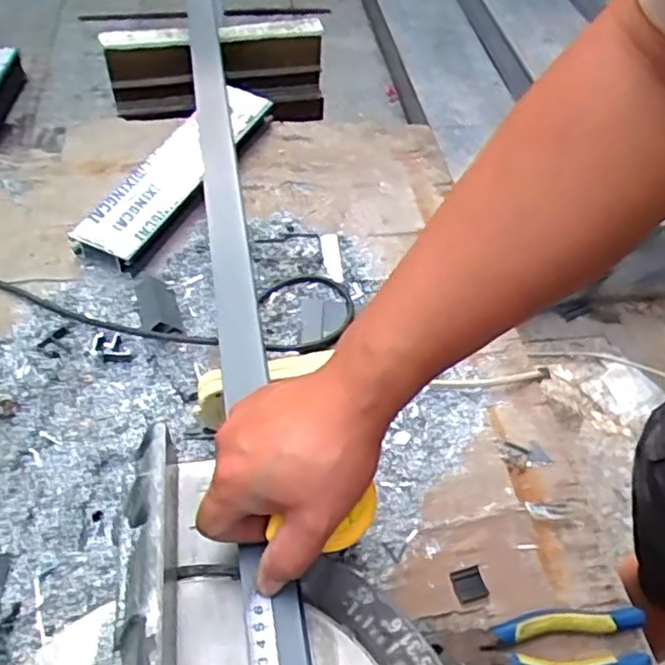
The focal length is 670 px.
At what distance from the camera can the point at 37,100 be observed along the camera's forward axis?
241.9 centimetres

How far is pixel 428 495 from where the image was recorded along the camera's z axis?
0.596 metres

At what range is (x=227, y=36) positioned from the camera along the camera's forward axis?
0.969m

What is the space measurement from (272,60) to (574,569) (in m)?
0.818

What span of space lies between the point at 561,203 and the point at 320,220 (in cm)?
50.1

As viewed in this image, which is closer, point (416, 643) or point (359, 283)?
point (416, 643)

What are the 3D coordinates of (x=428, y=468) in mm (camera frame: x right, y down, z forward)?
(88, 125, 612)

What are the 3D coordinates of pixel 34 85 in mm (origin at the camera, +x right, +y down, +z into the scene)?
(-1139, -942, 2546)

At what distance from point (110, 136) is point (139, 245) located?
234mm

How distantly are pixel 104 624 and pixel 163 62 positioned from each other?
0.803 m

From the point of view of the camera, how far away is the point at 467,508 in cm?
58.9

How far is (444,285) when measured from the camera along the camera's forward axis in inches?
14.33

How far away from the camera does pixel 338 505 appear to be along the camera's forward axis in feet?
1.303

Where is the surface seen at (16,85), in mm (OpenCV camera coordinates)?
(-1215, -949, 2564)

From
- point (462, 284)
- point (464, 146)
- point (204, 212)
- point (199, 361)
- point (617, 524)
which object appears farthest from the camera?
point (464, 146)

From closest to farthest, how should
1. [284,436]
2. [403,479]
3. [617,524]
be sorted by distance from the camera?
[284,436], [403,479], [617,524]

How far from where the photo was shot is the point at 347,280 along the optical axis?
2.442 feet

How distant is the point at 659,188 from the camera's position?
1.086 ft

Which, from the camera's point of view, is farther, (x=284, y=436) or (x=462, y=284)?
(x=284, y=436)

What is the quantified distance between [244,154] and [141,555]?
0.604 metres

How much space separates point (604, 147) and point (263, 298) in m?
0.452

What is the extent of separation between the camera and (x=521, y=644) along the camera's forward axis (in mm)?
517

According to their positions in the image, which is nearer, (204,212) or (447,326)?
(447,326)
